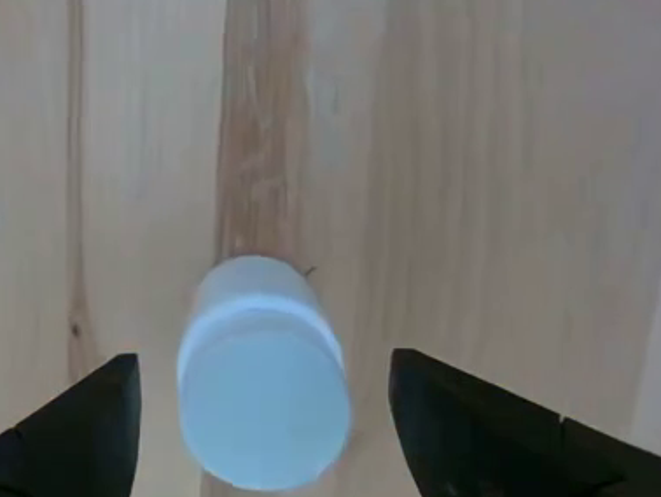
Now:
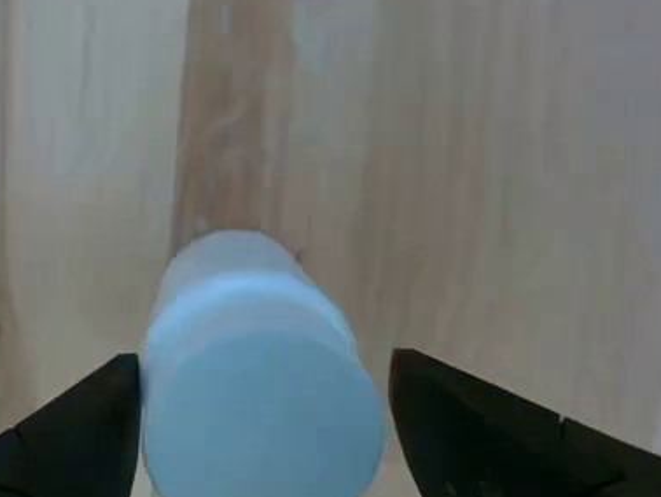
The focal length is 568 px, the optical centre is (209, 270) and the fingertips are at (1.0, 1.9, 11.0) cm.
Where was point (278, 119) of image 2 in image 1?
[298, 156]
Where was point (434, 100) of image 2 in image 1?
[426, 135]
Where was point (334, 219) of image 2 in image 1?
[346, 234]
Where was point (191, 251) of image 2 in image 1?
[218, 272]
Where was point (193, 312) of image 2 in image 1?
[210, 328]
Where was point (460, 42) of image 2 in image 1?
[446, 88]
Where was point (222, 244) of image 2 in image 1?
[242, 268]
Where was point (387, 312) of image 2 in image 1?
[393, 312]
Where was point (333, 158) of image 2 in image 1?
[343, 185]
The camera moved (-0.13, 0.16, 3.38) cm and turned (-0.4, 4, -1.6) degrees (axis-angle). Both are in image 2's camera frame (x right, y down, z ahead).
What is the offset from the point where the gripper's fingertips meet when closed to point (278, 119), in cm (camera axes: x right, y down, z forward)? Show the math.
Match in image 1: (298, 156)
Lens distortion: small
Without the rotation = (298, 156) rotated by (0.4, -4, 1.6) degrees = (261, 155)
Parallax in y = 155 - 119 = 36 px
Pixels from centre = 155 - 270 = -115 px
Depth = (focal length · move down - pixels from centre · move ahead) / parallax = (568 · 0.16 - (-115) · 3.38) / 36 = (90.88 - (-388.7)) / 36 = 479.58 / 36 = 13.3 cm
Right of the camera = (x - centre x) · depth / focal length = (278 - 209) · 13.3 / 568 = 1.6 cm
Down from the camera = (y - centre y) · depth / focal length = (119 - 270) · 13.3 / 568 = -3.5 cm
From the fingertips = (right, down, depth) - fingertips = (1.6, -3.5, 13.3) - (1.0, 1.9, 11.0) = (0.6, -5.4, 2.3) cm
Between the fingers? no
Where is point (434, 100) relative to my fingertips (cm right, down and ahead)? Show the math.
Match in image 1: (426, 135)
Lens distortion: small
Without the rotation = (426, 135) rotated by (0.4, -4, 1.6) degrees = (386, 140)
Parallax in x = 386 - 434 = -48 px
Pixels from centre = 386 - 209 = 177 px
Depth = (focal length · move right - pixels from centre · move ahead) / parallax = (568 · (-0.13) - 177 · 3.38) / (-48) = (-73.84 - 598.26) / (-48) = -672.1 / (-48) = 14.0 cm
Right of the camera = (x - centre x) · depth / focal length = (434 - 209) · 14.0 / 568 = 5.5 cm
Down from the camera = (y - centre y) · depth / focal length = (100 - 270) · 14.0 / 568 = -4.2 cm
From the fingertips = (right, down, depth) - fingertips = (5.5, -4.2, 14.0) - (1.0, 1.9, 11.0) = (4.5, -6.1, 3.0) cm
Between the fingers? no
